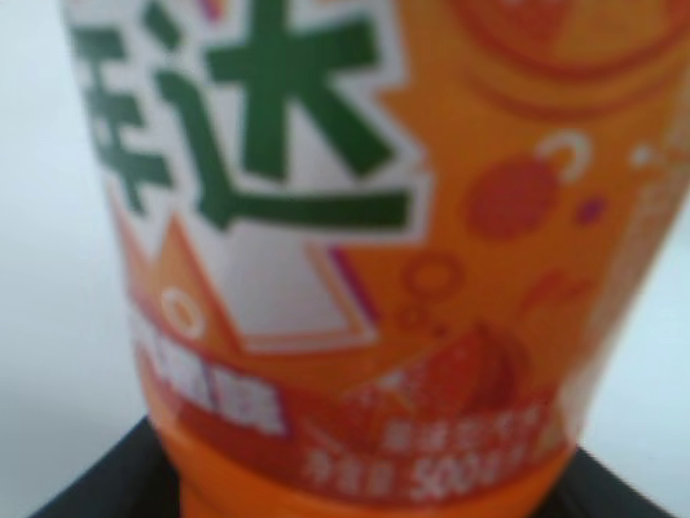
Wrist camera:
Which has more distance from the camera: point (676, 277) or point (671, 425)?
point (676, 277)
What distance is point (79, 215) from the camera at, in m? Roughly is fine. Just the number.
0.26
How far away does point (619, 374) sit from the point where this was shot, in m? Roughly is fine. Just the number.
0.20
